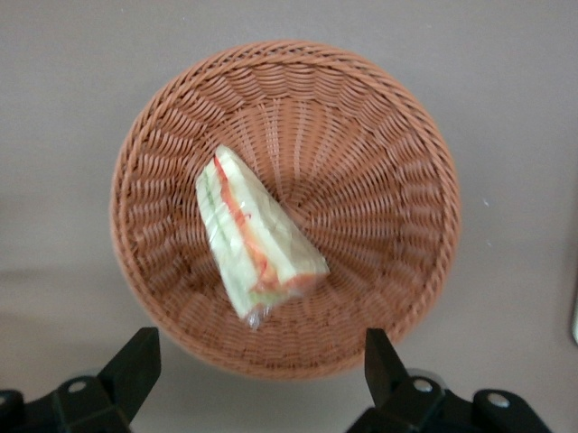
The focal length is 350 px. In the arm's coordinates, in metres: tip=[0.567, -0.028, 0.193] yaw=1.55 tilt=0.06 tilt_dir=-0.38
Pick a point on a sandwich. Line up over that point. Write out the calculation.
Sandwich: at (256, 239)
Where the gripper would land: (274, 280)
Offset right in the image ≈ -0.012 m
Offset up in the image ≈ 0.022 m
Image right, in the arm's axes = (cos(yaw), sin(yaw)) = (cos(1.55), sin(1.55)) = (0.021, 1.000)
Image up, in the arm's axes = (-sin(yaw), cos(yaw)) = (-1.000, 0.021)
Move = offset right * image right + offset up * image up = -0.012 * (0.021, 1.000) + 0.022 * (-1.000, 0.021) = (-0.022, -0.012) m
Goal = tip + move = (0.567, -0.028) + (-0.022, -0.012) = (0.545, -0.040) m
Distance to move = sqrt((-0.022)^2 + (-0.012)^2) = 0.025 m
Lined up already (within 0.02 m)? 0.025 >= 0.02, so no
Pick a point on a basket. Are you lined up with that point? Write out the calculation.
Basket: at (361, 179)
Where the gripper would land: (274, 280)
Offset right in the image ≈ 0.075 m
Offset up in the image ≈ 0.052 m
Image right, in the arm's axes = (cos(yaw), sin(yaw)) = (cos(1.55), sin(1.55)) = (0.021, 1.000)
Image up, in the arm's axes = (-sin(yaw), cos(yaw)) = (-1.000, 0.021)
Move = offset right * image right + offset up * image up = 0.075 * (0.021, 1.000) + 0.052 * (-1.000, 0.021) = (-0.050, 0.076) m
Goal = tip + move = (0.567, -0.028) + (-0.050, 0.076) = (0.517, 0.048) m
Distance to move = sqrt((-0.050)^2 + 0.076^2) = 0.091 m
Lined up (within 0.02 m)? 0.091 >= 0.02, so no
